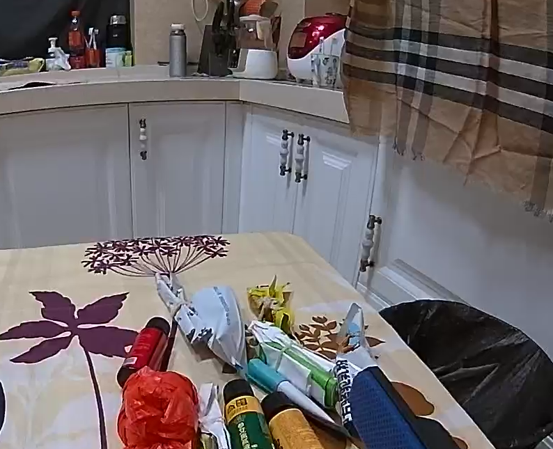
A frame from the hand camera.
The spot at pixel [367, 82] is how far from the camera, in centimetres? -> Somewhere near 72.1 centimetres.
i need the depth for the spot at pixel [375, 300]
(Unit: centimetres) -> The camera is 86.4 centimetres from the spot at pixel [375, 300].
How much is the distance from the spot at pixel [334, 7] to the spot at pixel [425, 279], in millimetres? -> approx 1180 millimetres
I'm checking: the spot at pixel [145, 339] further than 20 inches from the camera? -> No
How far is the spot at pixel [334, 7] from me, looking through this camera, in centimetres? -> Close to 148.5 centimetres.
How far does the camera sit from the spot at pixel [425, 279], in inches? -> That's 29.3 inches.
